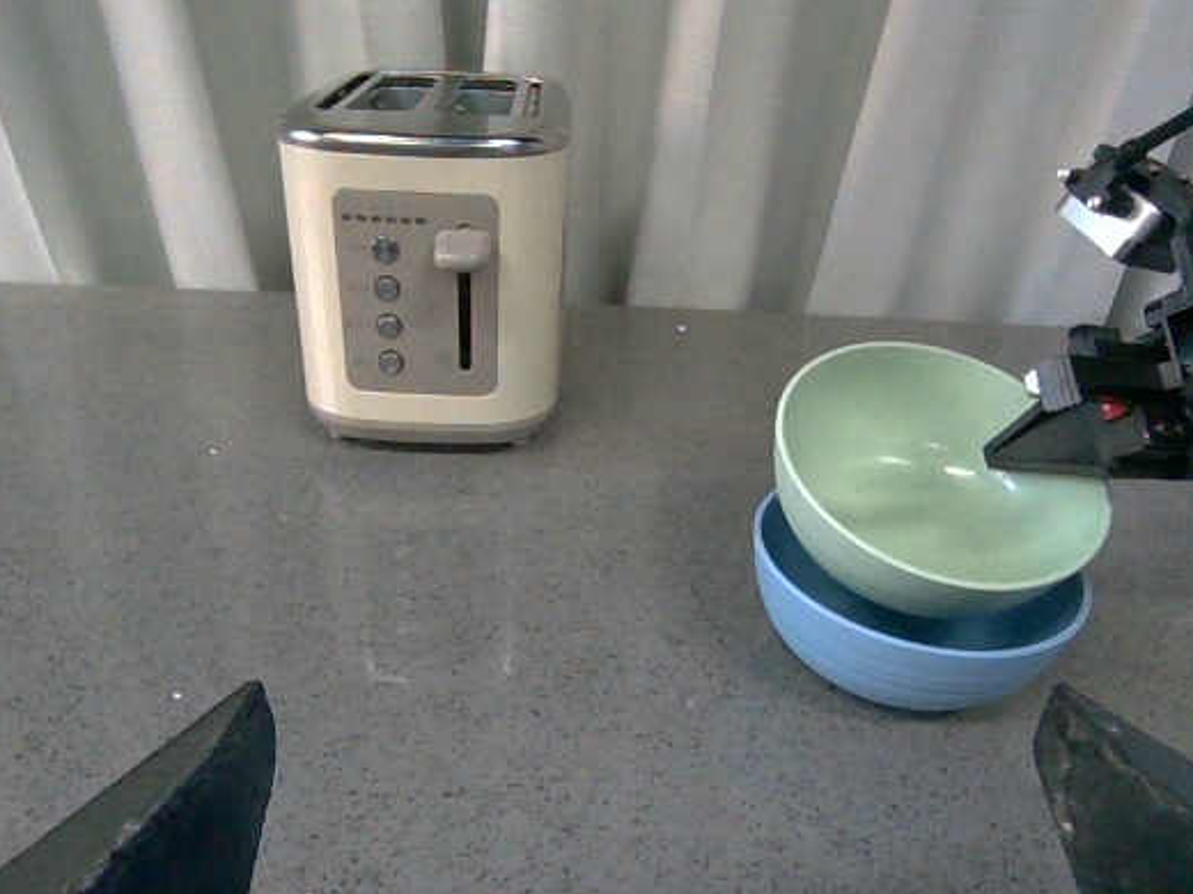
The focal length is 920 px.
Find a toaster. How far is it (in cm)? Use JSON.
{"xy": [420, 177], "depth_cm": 44.9}
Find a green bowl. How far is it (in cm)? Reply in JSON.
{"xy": [895, 505], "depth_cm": 42.6}
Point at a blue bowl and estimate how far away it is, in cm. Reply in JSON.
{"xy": [895, 659], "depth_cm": 33.1}
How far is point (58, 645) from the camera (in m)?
0.391
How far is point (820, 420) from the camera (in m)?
0.406
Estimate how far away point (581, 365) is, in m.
0.674
